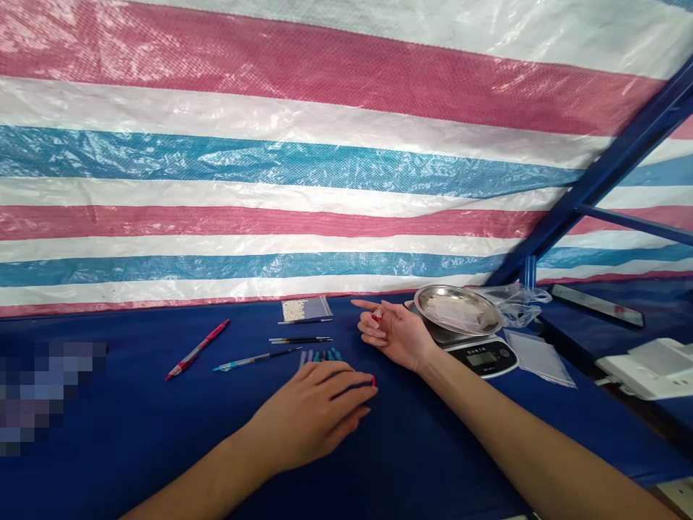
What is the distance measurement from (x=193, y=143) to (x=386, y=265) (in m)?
0.444

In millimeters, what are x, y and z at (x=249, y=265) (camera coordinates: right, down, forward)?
(-208, 16, 462)

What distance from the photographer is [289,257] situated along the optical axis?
0.470m

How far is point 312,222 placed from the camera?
41.2 cm

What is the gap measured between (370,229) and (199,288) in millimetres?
397

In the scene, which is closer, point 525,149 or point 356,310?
point 525,149

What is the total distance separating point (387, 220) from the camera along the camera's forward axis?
0.417 m

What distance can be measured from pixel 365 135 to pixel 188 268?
0.450m

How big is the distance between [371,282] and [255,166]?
0.384 metres

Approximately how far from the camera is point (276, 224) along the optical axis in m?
0.414

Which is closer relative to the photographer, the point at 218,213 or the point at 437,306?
the point at 218,213

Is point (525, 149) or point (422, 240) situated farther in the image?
point (422, 240)

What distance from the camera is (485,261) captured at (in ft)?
1.723

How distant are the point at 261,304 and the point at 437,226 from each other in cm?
42.6

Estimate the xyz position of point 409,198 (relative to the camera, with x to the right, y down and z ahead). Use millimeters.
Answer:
(102, -134, 384)

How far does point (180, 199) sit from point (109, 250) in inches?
7.97

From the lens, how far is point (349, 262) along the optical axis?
1.671 ft

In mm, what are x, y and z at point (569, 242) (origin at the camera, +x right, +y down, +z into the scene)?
(533, -57, 598)

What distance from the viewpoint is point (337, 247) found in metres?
0.480

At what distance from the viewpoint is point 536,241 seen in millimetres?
489

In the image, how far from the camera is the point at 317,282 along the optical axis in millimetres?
516
